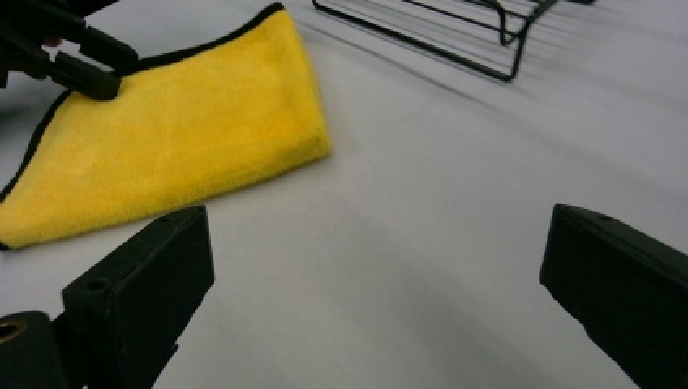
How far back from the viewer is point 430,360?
0.457 feet

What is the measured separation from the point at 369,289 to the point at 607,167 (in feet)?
0.444

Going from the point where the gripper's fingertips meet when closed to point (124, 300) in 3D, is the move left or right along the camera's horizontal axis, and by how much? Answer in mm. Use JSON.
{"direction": "left", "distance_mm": 46}

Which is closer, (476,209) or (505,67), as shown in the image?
(476,209)

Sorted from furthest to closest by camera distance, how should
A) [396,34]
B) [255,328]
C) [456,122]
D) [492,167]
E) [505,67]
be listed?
[396,34] > [505,67] > [456,122] > [492,167] > [255,328]

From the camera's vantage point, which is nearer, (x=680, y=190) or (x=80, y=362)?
(x=80, y=362)

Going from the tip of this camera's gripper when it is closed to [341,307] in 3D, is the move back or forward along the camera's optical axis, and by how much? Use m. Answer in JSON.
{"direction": "forward", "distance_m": 0.046}

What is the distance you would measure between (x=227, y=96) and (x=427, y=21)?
0.167 m

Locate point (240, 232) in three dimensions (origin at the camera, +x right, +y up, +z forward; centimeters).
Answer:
(-5.5, -2.1, 19.1)

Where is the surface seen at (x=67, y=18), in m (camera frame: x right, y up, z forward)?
(-0.219, 0.140, 0.278)

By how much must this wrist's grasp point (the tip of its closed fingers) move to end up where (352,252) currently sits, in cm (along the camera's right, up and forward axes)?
(-0.4, -2.2, 6.1)

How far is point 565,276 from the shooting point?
0.277 ft

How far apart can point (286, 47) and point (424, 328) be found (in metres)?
0.214

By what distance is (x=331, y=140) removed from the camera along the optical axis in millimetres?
221

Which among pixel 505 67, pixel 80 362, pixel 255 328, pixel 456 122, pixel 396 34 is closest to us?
pixel 80 362

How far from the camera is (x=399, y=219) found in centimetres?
17.9

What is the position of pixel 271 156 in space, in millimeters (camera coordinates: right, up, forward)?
(-42, 22, 205)

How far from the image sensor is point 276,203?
19.9 centimetres

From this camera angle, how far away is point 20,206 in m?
0.213

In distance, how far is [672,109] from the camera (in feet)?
0.627

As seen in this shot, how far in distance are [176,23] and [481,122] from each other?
321 millimetres

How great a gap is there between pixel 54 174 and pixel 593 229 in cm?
28.7

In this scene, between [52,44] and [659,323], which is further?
[52,44]

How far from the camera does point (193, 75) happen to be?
27.3 centimetres

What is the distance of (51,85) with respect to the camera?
325 millimetres

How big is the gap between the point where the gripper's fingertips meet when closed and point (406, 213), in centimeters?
7.2

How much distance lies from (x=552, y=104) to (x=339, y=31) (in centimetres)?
17.5
